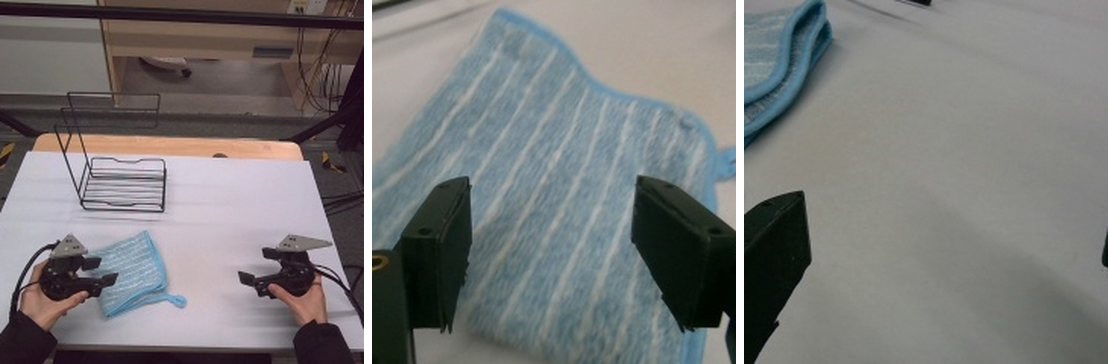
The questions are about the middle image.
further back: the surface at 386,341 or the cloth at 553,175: the cloth at 553,175
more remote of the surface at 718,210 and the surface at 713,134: the surface at 713,134
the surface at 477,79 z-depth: 7.9 inches
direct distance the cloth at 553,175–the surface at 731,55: 8.2 inches
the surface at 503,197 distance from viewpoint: 6.6 inches
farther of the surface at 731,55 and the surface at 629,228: the surface at 731,55
